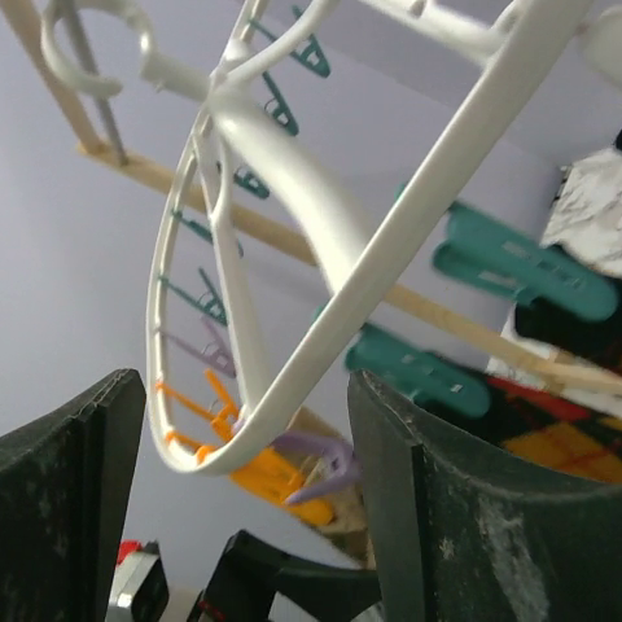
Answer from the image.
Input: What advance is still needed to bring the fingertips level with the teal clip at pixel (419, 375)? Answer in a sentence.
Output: Counting only the direction the gripper points, the teal clip at pixel (419, 375) is ahead of the jaw tips by 2.5 cm.
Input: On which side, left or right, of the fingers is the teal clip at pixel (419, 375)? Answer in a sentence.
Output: To reach the teal clip at pixel (419, 375), the hand has to go right.
